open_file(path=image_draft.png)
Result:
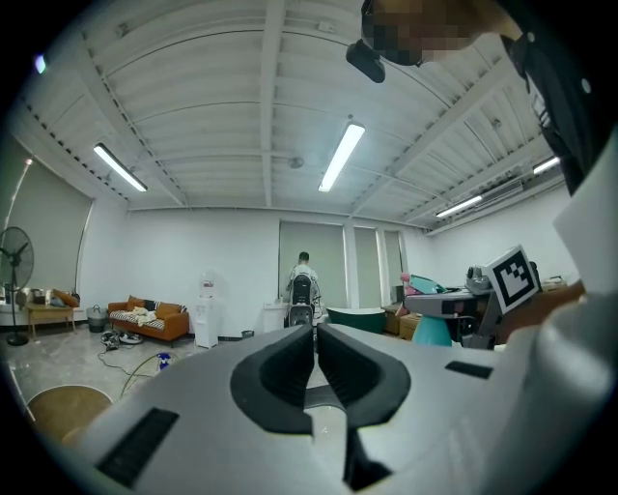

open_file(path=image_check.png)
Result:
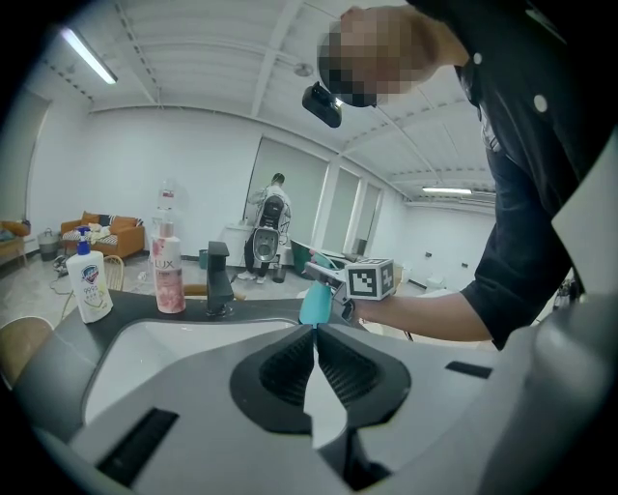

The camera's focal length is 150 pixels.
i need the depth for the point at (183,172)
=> 1.9 m
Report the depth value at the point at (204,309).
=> 0.4 m
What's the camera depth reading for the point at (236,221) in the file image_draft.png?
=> 2.9 m
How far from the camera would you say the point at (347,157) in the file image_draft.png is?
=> 1.5 m
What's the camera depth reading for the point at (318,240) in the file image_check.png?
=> 3.3 m
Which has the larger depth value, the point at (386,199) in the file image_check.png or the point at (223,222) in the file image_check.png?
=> the point at (386,199) in the file image_check.png
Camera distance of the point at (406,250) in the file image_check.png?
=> 4.3 m
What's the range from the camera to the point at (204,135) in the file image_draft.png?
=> 1.3 m
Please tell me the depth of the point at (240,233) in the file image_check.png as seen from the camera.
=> 2.1 m
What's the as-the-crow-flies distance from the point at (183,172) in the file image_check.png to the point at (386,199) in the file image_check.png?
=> 4.9 m
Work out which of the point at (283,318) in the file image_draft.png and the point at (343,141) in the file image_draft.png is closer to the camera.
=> the point at (343,141) in the file image_draft.png
